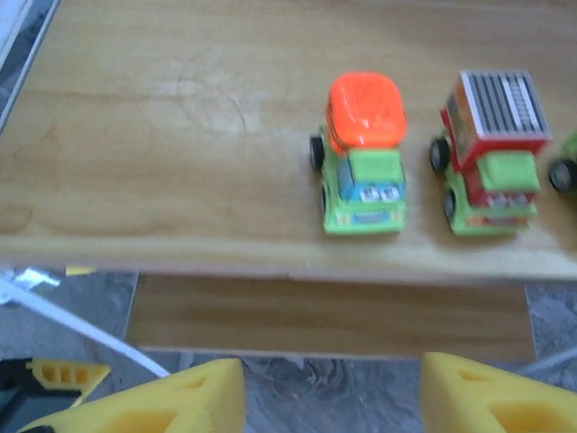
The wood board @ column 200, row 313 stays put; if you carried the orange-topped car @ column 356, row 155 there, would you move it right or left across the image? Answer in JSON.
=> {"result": "left"}
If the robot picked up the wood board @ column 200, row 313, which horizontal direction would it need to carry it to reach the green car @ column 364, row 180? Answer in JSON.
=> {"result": "right"}
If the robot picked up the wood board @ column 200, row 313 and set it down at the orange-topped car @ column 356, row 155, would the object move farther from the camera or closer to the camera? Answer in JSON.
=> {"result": "closer"}
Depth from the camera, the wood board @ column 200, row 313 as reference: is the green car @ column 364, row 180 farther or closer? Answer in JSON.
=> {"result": "closer"}
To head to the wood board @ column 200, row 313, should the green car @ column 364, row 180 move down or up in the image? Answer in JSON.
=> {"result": "down"}
